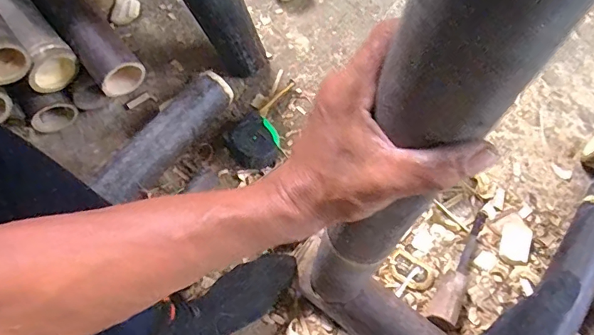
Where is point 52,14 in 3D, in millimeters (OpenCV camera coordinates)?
(-366, -229, 695)

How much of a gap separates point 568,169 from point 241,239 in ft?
2.279

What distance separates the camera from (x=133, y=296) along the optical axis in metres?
0.292

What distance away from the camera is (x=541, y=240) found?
72.9 cm

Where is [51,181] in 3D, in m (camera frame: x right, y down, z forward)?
(-0.292, 0.016, 0.552)

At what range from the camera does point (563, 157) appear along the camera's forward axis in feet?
2.604

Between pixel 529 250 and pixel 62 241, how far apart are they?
65.6 centimetres

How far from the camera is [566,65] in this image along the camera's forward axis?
33.45 inches

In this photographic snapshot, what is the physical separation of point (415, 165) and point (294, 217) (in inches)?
3.47

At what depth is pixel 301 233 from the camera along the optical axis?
1.003 ft

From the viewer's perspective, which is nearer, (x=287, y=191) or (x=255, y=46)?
(x=287, y=191)

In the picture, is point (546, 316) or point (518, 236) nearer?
point (546, 316)

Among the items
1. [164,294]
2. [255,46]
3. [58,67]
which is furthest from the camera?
[255,46]

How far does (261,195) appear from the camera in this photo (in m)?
0.307

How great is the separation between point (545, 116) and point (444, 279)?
14.60 inches

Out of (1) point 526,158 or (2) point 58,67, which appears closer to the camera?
(2) point 58,67

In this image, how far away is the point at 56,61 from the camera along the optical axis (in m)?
0.669

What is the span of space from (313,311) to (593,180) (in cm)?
49.4

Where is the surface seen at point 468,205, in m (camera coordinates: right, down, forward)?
(0.274, 0.060, 0.740)

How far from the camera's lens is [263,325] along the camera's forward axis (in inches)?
25.56

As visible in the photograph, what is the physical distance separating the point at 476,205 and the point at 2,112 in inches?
28.70

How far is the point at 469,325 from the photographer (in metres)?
0.669

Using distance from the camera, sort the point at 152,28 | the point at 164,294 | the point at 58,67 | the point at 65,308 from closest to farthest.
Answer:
the point at 65,308
the point at 164,294
the point at 58,67
the point at 152,28
